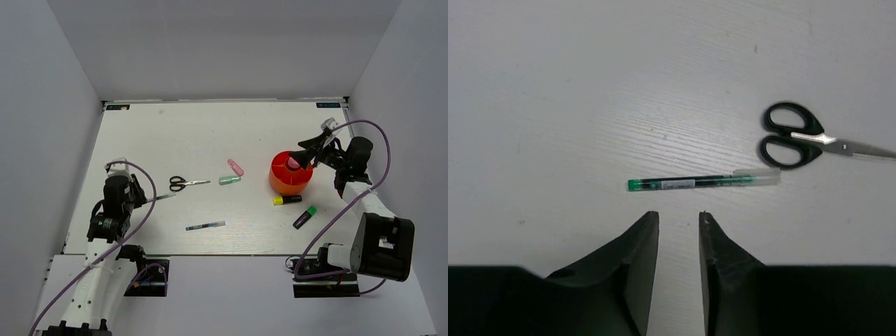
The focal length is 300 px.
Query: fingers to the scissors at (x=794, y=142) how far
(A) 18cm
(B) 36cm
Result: A
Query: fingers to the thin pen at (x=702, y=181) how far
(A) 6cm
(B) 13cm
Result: B
